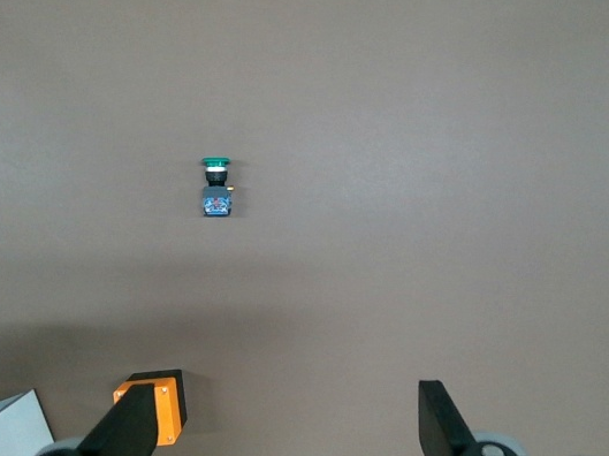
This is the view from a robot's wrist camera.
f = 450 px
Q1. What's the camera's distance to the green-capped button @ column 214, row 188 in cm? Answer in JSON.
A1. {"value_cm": 60.7}

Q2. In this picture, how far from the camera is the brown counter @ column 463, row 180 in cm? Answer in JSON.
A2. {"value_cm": 62.6}

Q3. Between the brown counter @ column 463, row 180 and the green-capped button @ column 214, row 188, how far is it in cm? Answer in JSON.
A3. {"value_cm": 34.8}

